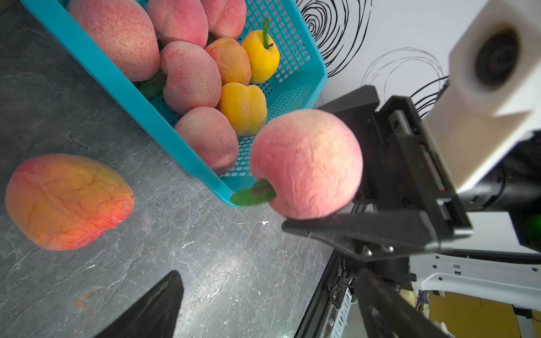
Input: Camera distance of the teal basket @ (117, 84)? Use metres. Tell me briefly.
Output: Roughly 0.133 m.
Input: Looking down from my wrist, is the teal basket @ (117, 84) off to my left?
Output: Yes
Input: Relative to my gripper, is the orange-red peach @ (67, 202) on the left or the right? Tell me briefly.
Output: Easy: left.
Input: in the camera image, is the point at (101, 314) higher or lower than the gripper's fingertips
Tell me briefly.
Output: The point at (101, 314) is lower in the camera image.
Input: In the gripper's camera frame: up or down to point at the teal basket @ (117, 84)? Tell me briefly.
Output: I'd say up.
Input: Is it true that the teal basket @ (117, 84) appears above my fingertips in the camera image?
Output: Yes.
